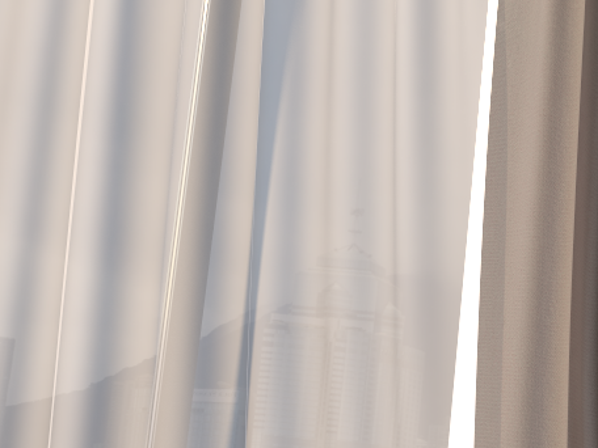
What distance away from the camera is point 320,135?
8.46 feet

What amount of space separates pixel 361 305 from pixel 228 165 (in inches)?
17.2

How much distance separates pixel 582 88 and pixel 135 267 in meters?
1.23

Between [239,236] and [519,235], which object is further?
[519,235]

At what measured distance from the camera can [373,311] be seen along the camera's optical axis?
262cm

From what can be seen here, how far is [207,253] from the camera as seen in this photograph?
2493 mm

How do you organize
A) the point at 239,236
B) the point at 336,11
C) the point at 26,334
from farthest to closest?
1. the point at 336,11
2. the point at 239,236
3. the point at 26,334

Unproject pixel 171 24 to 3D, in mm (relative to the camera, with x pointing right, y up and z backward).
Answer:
(-249, 402, -2423)

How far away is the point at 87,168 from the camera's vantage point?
2.45 meters

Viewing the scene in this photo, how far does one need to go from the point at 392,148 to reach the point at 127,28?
2.06 feet

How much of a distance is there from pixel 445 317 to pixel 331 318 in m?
0.29

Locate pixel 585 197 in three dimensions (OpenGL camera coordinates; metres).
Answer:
(0.70, 0.07, -2.81)

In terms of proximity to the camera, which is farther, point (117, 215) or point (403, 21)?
point (403, 21)

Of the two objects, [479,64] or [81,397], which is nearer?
[81,397]

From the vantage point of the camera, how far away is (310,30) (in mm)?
2586

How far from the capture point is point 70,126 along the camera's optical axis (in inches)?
91.9

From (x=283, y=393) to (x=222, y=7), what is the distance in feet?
2.74

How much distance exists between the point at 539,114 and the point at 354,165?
521 millimetres

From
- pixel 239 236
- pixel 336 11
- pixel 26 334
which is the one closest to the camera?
pixel 26 334

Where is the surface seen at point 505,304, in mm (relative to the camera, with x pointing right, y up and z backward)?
(489, -196, -2751)

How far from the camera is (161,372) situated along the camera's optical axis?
97.7 inches

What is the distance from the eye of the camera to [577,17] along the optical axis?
283 cm

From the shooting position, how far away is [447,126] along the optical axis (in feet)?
8.93
